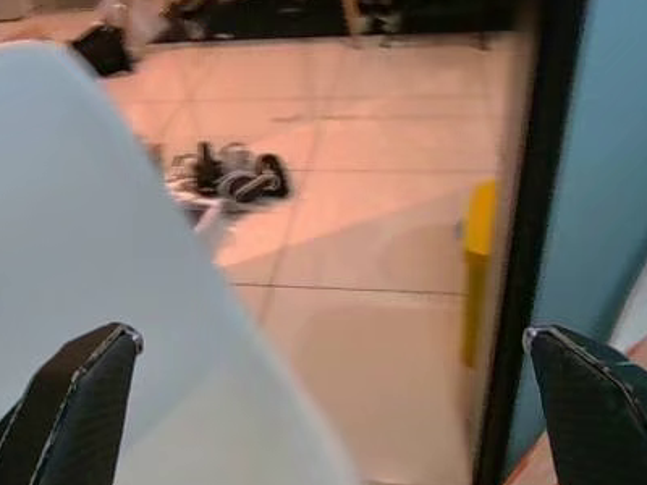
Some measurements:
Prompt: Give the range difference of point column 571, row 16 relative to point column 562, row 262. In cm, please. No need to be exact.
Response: about -14 cm

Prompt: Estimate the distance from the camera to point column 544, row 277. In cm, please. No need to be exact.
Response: about 75 cm

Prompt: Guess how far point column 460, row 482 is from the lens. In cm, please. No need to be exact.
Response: about 109 cm

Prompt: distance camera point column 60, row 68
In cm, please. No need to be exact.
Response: about 69 cm

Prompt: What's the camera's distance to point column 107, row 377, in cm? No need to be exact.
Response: about 9 cm

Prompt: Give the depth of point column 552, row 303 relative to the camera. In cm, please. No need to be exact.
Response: about 77 cm

